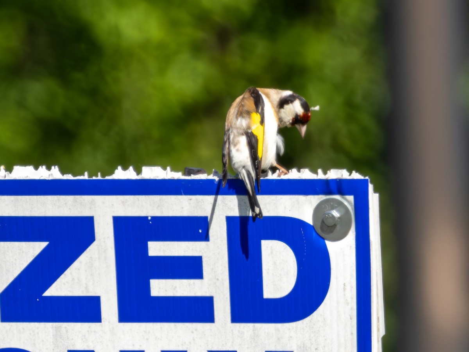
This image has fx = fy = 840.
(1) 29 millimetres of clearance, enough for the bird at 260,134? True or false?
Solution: false
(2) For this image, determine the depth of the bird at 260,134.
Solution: 25 inches
